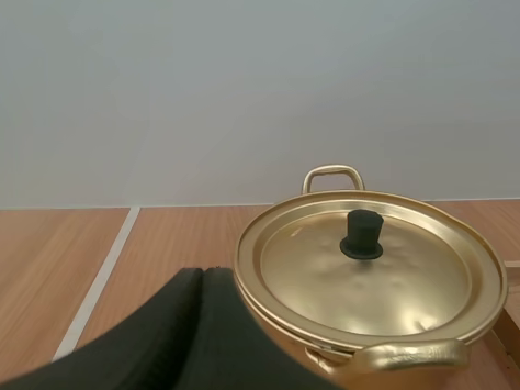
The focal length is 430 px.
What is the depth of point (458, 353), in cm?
20.4
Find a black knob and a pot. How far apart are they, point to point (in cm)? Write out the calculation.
Black knob: at (361, 245), depth ~ 27.1 cm
Pot: at (376, 289), depth ~ 24.8 cm
Difference across the image ~ 2.2 cm
Depth difference = 27.1 - 24.8 = 2.3 cm
Straight-line distance = sqrt(difference across the image**2 + depth difference**2) = sqrt(2.2**2 + 2.3**2) = 3.2 cm
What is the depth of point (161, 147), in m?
0.47
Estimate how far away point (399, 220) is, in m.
0.33
